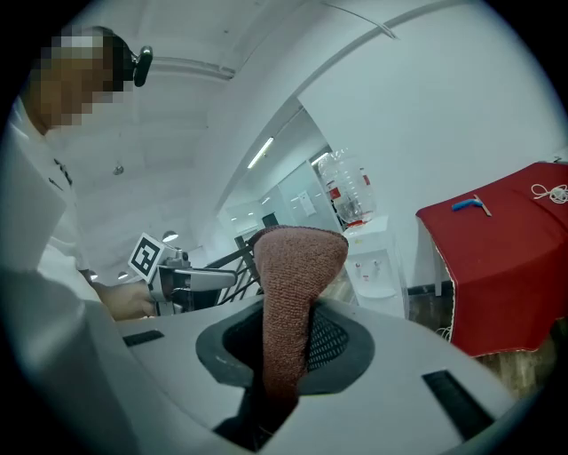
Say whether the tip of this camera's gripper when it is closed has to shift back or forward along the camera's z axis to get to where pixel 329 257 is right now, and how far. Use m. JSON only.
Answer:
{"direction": "back", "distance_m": 0.023}

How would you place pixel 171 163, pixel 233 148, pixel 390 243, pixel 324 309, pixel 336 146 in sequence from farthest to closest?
pixel 171 163 > pixel 233 148 > pixel 336 146 > pixel 390 243 > pixel 324 309

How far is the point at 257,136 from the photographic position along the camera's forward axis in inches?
52.59

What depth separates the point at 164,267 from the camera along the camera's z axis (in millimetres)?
154

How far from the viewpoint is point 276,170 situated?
3.675 meters

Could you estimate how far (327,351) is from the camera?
59mm

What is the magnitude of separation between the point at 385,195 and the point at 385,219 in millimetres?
362

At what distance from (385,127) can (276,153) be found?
3232mm

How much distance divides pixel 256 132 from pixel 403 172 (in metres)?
1.502

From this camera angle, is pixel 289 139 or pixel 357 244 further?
pixel 289 139

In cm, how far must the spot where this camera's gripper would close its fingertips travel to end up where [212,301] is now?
19.6

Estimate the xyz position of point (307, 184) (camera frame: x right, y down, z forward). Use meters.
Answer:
(0.528, -1.176, 3.414)

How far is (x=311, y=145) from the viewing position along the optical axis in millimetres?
2891

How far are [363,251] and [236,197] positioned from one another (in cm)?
418.6

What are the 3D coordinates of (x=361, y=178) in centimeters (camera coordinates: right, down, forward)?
(38.9, -26.7, 62.7)

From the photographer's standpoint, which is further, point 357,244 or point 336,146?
point 336,146

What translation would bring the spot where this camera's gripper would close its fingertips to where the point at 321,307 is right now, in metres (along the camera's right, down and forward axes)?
(0.029, -0.004, -0.030)

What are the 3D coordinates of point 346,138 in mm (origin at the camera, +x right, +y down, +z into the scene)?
(463, -713, 884)

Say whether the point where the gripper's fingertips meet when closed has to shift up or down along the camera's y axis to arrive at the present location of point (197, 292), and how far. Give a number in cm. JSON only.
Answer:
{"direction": "down", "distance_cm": 6.0}

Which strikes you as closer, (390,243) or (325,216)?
(390,243)

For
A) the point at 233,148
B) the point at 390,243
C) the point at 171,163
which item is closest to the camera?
the point at 390,243

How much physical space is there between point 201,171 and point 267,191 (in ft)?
6.770

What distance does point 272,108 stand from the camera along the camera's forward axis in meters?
1.087

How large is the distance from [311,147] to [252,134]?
202.6 cm

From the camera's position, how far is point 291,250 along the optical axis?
8.4 cm

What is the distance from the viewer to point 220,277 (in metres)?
0.193

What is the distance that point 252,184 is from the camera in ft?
14.382
